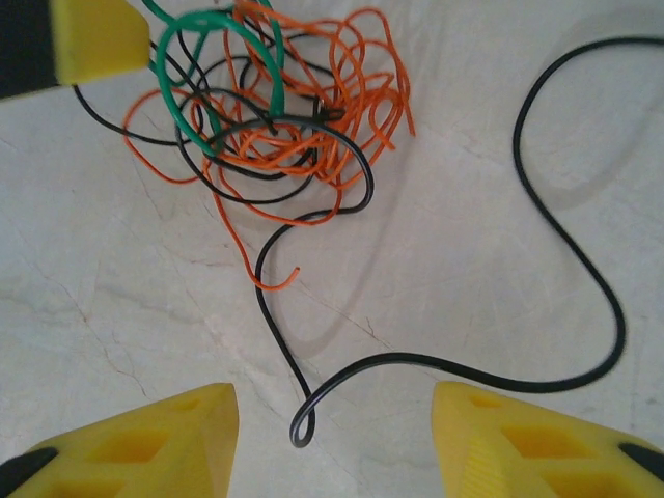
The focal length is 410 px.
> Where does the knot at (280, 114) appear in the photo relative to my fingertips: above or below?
above
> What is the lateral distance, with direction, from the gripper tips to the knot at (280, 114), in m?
0.018m left
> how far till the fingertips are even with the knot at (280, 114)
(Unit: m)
about 0.081m
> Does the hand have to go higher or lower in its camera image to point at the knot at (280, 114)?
up
